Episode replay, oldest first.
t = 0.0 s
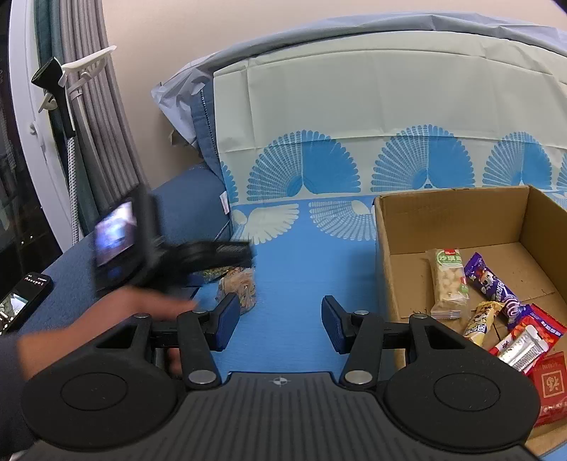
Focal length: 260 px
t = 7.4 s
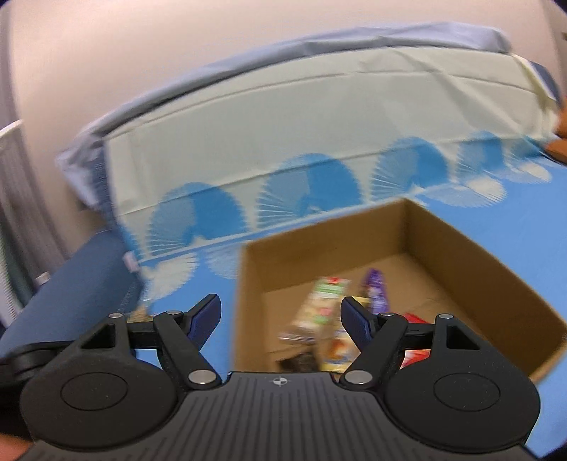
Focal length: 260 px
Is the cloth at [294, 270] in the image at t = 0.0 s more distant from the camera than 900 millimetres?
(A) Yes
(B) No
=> B
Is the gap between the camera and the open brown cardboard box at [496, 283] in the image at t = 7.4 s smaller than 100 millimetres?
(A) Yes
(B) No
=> B
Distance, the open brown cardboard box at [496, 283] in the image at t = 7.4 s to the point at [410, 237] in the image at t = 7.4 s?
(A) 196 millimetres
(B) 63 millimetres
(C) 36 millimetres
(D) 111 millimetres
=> A
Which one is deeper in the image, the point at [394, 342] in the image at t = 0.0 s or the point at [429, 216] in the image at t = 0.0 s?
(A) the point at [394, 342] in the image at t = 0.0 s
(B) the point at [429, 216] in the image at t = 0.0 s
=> B
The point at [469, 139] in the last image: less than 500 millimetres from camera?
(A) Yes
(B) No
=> B
